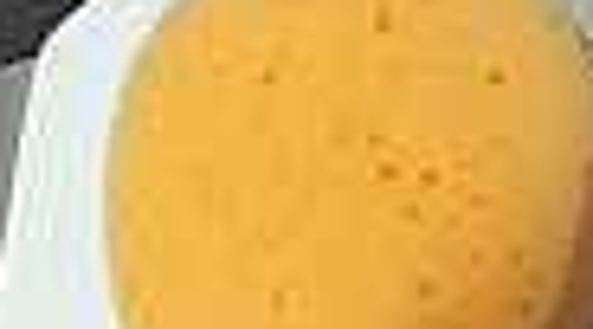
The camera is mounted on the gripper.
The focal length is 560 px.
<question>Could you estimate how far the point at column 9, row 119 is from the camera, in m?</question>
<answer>0.375</answer>
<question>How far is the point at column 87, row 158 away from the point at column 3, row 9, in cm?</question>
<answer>33.0</answer>
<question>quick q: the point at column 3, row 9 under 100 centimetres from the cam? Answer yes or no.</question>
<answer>Yes.</answer>
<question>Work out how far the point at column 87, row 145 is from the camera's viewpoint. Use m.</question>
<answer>0.272</answer>
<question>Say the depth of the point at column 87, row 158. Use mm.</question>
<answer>273</answer>
